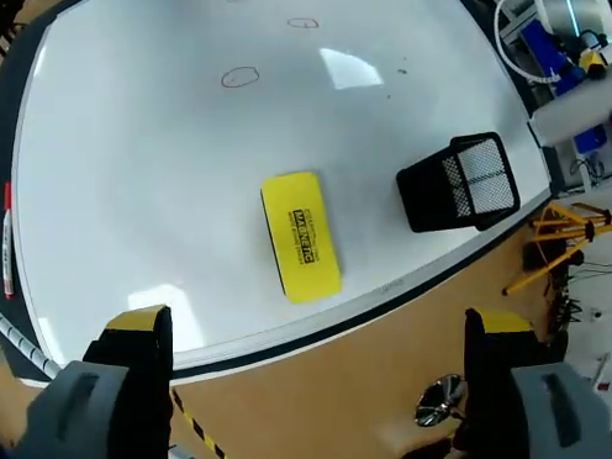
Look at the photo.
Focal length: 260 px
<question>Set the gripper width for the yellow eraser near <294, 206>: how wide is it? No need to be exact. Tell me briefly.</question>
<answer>Just about 2 in.</answer>
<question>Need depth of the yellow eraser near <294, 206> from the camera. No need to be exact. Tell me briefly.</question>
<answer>Roughly 9 in from the viewpoint.</answer>
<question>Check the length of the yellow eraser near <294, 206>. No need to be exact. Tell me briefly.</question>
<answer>Best guess, 4 in.</answer>
